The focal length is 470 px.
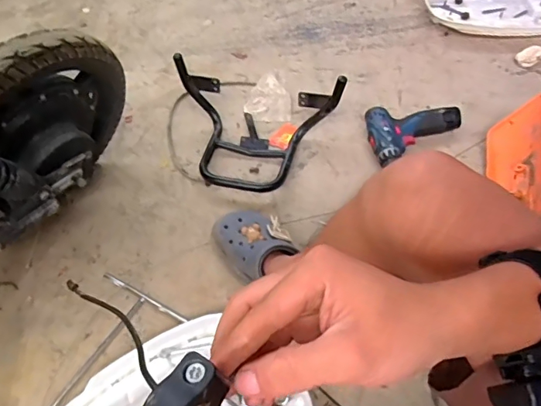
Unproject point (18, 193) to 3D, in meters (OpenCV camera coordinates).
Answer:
(-0.334, -0.013, 0.609)

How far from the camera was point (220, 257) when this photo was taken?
0.813 metres

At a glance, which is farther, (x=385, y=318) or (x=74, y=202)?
(x=74, y=202)

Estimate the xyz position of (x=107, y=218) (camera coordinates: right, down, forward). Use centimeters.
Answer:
(-31.0, 2.9, 88.0)

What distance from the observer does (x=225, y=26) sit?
1.225 meters

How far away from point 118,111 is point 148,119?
168 mm

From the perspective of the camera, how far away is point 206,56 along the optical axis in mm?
1138

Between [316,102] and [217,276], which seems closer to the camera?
[217,276]

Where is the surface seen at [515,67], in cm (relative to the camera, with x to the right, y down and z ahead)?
(56.9, -31.4, 110.3)

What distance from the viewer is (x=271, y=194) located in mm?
873

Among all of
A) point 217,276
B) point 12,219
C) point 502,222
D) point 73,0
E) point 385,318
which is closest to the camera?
point 385,318

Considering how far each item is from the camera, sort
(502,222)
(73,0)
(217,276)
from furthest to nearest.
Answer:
(73,0) > (217,276) > (502,222)

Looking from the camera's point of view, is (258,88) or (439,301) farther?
(258,88)

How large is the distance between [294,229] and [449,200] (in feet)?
1.671

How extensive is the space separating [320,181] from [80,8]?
34.32 inches

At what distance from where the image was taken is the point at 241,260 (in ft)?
2.519

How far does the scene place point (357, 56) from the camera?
1125mm

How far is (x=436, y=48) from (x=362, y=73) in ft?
0.685

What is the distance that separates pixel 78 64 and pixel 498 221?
596mm

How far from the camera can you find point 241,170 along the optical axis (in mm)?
942

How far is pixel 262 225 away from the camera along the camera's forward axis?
79.0cm

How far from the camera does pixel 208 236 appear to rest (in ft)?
2.772
